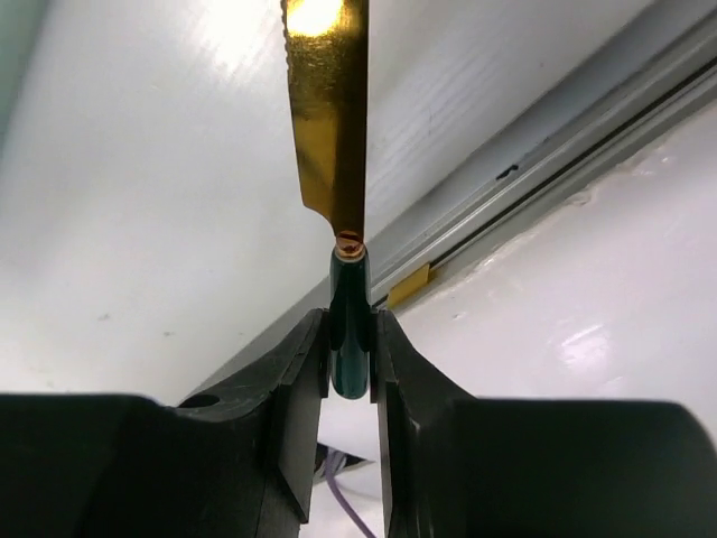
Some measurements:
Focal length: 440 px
From the lens, pixel (278, 432) is about 80 mm away.
Looking at pixel (148, 116) and pixel (374, 493), the camera sits closer to pixel (148, 116).
From the camera's viewpoint, the farther of pixel (671, 372) and pixel (383, 248) is pixel (671, 372).
Of the two, pixel (424, 327) and pixel (512, 155), the one nearest the camera is pixel (512, 155).
